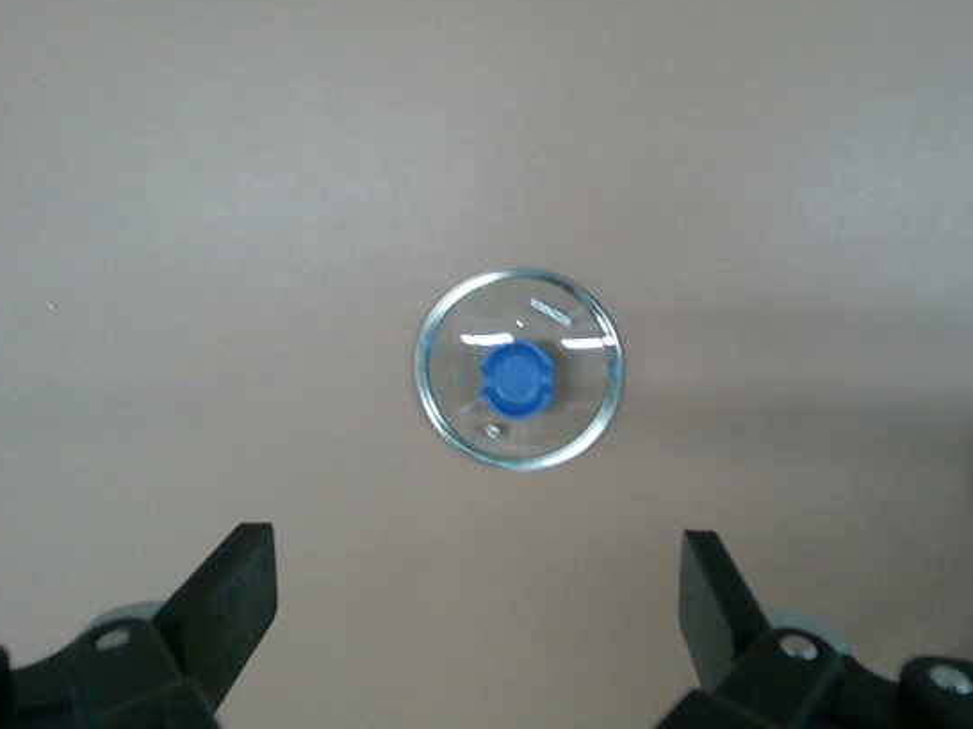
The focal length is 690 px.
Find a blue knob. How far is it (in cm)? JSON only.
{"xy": [519, 385], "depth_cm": 53.0}
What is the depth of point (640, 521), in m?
0.592
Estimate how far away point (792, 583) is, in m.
0.592
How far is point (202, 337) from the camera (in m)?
0.592
